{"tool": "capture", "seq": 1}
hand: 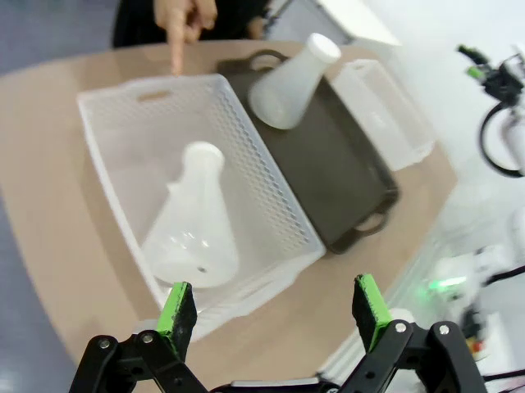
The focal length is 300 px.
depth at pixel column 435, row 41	121.2 centimetres
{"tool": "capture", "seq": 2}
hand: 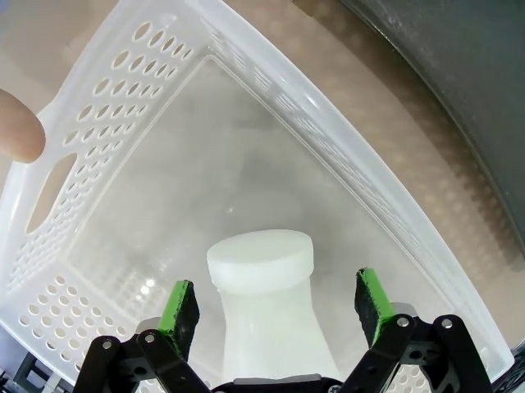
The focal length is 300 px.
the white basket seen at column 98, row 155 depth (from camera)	13.0 centimetres
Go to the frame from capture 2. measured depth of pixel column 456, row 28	12.5 centimetres
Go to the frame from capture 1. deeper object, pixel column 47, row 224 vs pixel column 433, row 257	pixel column 433, row 257
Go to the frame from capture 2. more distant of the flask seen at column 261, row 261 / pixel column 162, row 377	the flask seen at column 261, row 261
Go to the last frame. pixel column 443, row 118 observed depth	14.6 centimetres
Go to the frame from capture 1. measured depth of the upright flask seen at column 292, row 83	43.5 centimetres
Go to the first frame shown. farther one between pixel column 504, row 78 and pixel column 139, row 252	pixel column 504, row 78
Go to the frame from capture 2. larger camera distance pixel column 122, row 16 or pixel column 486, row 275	pixel column 486, row 275
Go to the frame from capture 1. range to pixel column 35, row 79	32.1 centimetres
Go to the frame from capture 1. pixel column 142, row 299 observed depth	31.3 centimetres
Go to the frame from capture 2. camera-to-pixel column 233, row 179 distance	16.2 centimetres
